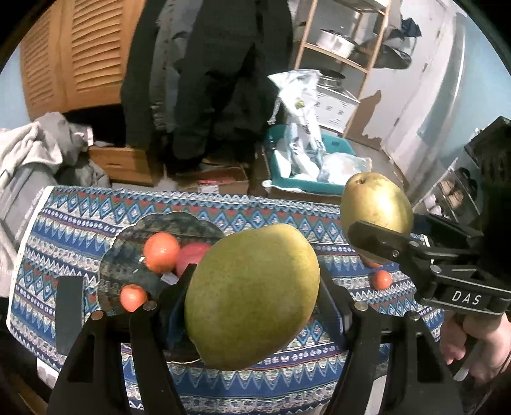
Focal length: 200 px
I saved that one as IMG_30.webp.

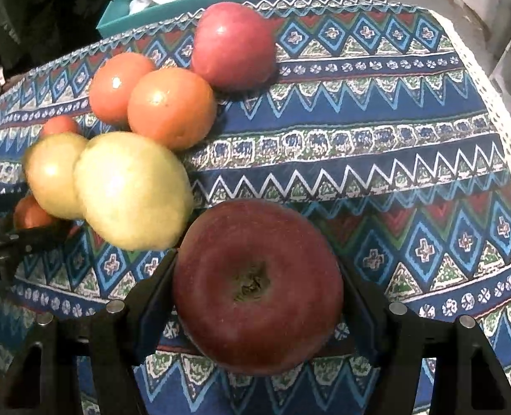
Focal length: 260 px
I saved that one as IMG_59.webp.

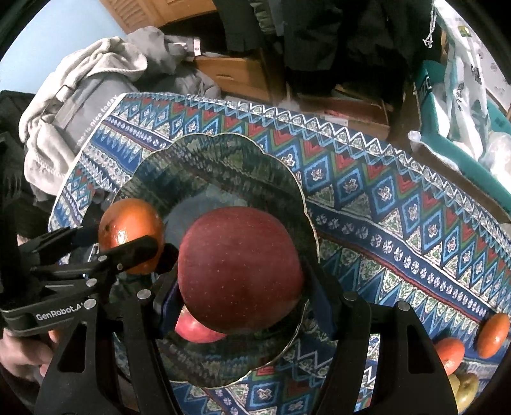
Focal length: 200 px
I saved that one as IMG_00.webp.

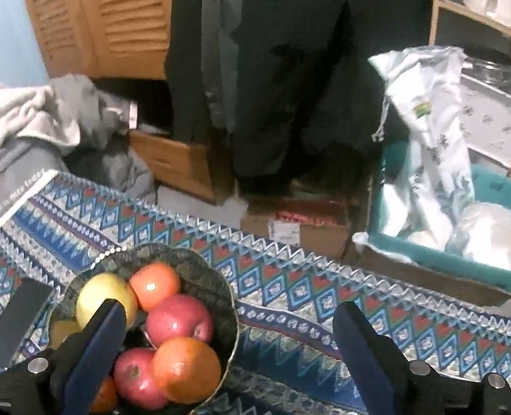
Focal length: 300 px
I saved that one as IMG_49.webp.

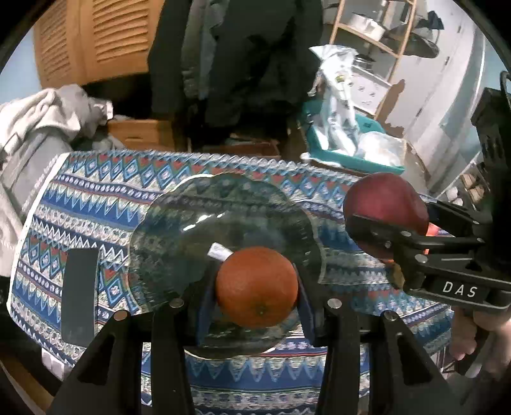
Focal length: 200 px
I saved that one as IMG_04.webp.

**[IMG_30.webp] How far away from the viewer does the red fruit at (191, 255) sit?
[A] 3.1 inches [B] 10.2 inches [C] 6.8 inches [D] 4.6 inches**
B

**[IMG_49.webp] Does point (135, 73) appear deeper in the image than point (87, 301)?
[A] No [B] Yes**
B

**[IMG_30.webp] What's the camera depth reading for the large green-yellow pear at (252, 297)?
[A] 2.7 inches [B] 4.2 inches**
A

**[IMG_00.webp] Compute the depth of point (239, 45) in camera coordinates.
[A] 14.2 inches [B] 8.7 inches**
A

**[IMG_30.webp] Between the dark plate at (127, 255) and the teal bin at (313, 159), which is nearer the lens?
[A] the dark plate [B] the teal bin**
A

